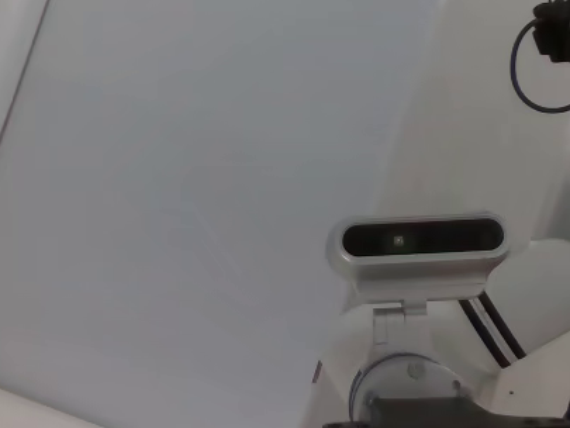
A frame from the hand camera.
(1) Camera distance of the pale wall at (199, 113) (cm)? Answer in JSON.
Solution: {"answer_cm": 83.6}
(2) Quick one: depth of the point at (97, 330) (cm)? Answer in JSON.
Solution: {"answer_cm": 83.7}
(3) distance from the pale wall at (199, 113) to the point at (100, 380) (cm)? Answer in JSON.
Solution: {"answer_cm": 27.6}
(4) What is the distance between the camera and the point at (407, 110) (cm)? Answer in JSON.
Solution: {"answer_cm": 82.3}
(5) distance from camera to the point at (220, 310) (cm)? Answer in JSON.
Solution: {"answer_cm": 82.6}
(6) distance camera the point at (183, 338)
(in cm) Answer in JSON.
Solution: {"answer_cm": 82.9}
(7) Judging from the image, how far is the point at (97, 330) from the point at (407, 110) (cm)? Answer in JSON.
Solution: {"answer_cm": 36.7}
